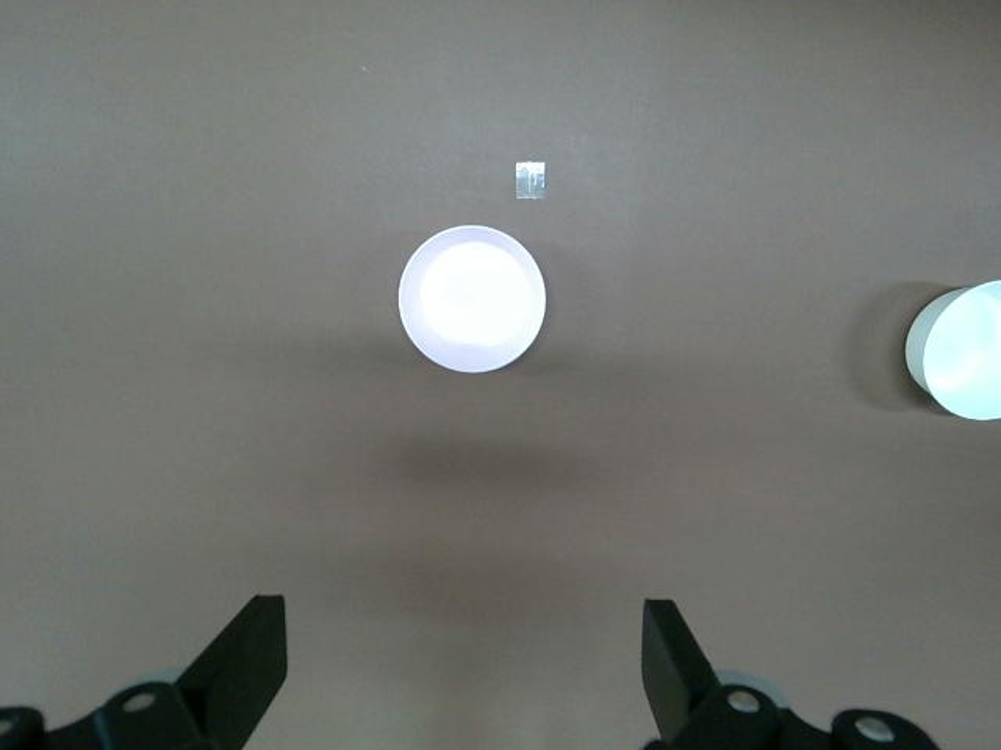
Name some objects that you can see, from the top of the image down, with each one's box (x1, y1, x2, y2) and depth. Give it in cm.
- small silver square: [516, 161, 546, 200]; 50.9 cm
- white round plate: [399, 225, 546, 373]; 52.8 cm

